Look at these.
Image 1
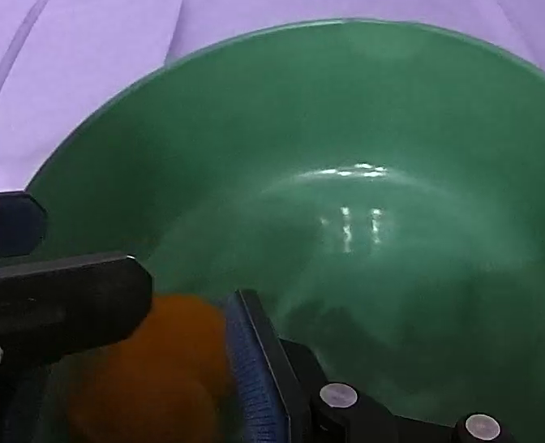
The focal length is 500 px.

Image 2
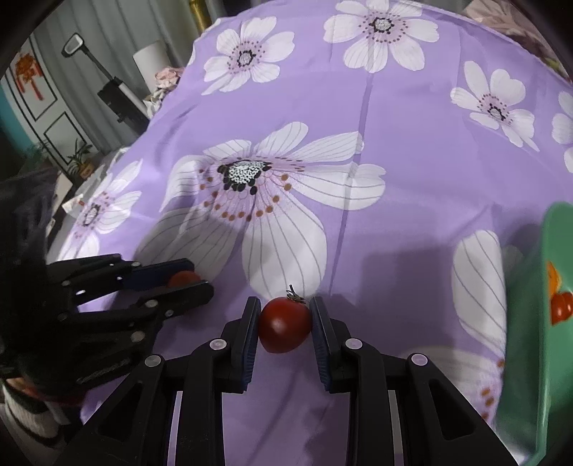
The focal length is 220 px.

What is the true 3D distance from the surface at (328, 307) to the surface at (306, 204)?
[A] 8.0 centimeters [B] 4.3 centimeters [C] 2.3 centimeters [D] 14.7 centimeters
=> [A] 8.0 centimeters
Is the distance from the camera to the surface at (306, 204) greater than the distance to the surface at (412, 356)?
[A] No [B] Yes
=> [B] Yes
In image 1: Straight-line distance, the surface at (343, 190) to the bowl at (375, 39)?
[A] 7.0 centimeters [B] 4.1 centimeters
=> [A] 7.0 centimeters
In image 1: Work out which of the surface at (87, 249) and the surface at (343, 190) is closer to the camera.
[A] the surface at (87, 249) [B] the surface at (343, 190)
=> [A] the surface at (87, 249)
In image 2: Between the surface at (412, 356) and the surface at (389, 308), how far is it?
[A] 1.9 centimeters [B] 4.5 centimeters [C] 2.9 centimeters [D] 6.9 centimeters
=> [D] 6.9 centimeters
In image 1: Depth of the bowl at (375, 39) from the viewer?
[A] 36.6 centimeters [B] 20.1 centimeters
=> [B] 20.1 centimeters
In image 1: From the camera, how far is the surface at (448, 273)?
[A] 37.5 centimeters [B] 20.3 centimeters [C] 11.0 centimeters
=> [B] 20.3 centimeters
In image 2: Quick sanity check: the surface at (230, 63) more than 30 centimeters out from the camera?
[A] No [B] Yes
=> [B] Yes
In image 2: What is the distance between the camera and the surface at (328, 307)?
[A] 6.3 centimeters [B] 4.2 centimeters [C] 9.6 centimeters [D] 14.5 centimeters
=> [D] 14.5 centimeters
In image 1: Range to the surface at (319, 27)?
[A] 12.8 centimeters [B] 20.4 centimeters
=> [B] 20.4 centimeters
